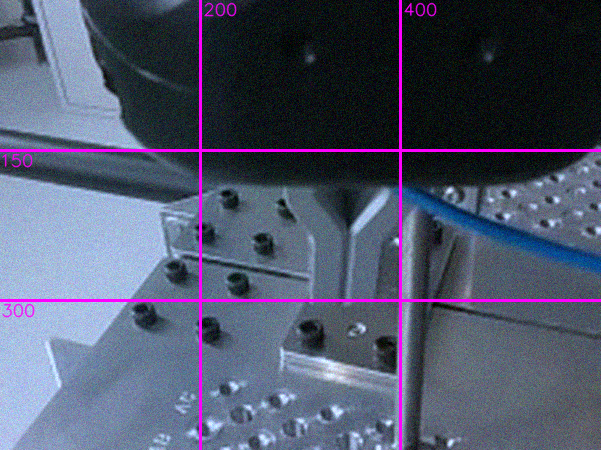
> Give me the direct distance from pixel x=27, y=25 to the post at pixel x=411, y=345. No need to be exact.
Approx. 207 centimeters.
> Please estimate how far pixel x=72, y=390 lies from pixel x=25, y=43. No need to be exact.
Approx. 204 centimeters.
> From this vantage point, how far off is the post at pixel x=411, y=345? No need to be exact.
Approx. 24 centimeters.
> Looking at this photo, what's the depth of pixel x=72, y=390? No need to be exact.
Approx. 30 centimeters.
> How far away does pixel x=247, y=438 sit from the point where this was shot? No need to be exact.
Approx. 28 centimeters.
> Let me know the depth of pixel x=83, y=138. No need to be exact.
Approx. 186 centimeters.
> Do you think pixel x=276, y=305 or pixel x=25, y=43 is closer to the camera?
Pixel x=276, y=305.
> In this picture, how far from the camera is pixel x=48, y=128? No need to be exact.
Approx. 190 centimeters.
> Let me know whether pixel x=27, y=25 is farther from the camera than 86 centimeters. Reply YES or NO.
YES.
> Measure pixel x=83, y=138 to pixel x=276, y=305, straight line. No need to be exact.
Approx. 162 centimeters.
